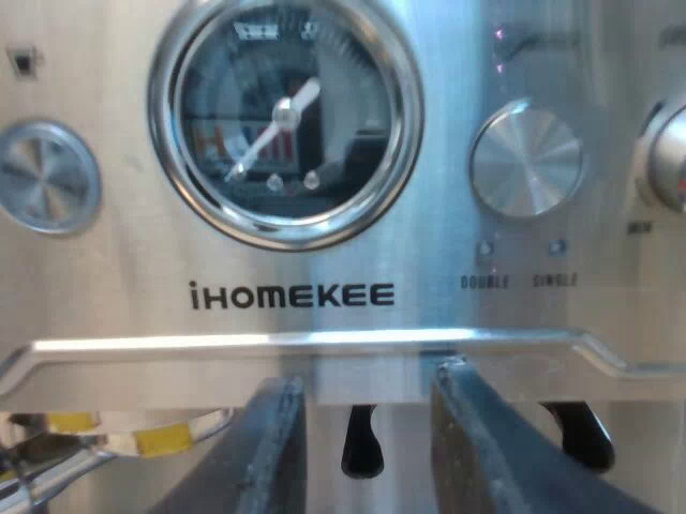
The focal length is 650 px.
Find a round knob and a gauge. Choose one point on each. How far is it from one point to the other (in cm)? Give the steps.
Round knob: at (525, 161), depth ≈ 11.7 cm
Gauge: at (284, 118), depth ≈ 11.9 cm
Offset in the image plane ≈ 4.4 cm
Depth offset = 11.9 − 11.7 = 0.2 cm
Distance = √(offset in the image plane² + depth offset²) = √(4.4² + 0.2²) = 4.4 cm
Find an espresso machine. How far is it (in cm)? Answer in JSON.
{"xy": [107, 311], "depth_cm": 12.8}
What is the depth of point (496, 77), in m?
0.113
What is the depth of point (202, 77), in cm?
11.5
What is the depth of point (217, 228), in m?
0.123
